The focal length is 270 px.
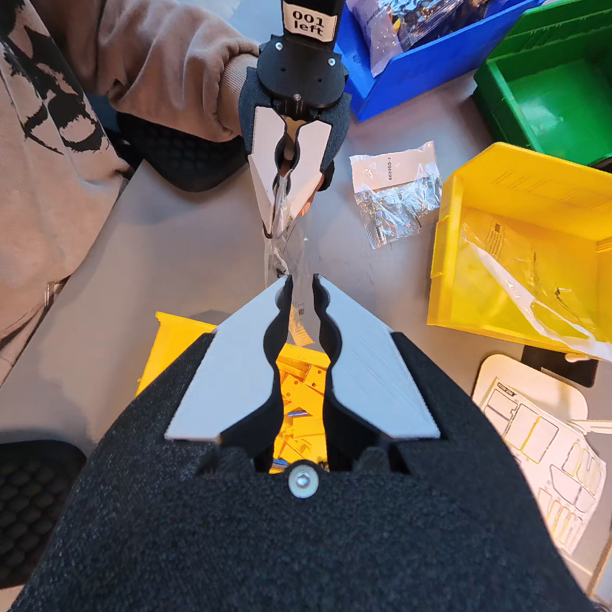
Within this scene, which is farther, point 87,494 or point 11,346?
point 11,346

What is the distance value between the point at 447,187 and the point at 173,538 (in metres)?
0.429

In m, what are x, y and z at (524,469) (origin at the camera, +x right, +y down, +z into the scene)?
(0.274, 0.203, 0.338)

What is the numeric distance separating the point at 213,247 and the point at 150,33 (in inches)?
8.75

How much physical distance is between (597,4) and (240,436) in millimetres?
685

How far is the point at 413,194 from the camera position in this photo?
391mm

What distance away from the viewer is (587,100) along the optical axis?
46.0cm

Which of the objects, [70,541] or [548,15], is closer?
[70,541]

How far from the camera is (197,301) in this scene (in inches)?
13.23

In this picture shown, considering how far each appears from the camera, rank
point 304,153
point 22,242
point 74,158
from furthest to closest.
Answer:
point 74,158 > point 22,242 > point 304,153

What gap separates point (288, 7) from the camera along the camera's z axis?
19.0 centimetres

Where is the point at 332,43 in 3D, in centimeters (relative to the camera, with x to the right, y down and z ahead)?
(2.2, -21.3, 21.9)

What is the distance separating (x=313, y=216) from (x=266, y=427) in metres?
0.339

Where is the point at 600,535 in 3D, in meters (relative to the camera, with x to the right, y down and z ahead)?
(0.387, 0.299, 0.355)

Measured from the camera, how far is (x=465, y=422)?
66 mm

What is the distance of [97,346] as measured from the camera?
314 millimetres

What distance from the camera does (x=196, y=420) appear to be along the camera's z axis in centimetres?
6.7

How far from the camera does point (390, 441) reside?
63 millimetres

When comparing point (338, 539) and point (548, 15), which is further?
point (548, 15)

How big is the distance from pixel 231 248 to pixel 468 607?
35.5 cm

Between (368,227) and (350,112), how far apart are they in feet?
0.597

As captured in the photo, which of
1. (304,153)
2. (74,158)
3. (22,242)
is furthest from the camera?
(74,158)

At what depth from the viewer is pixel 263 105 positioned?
0.218 metres
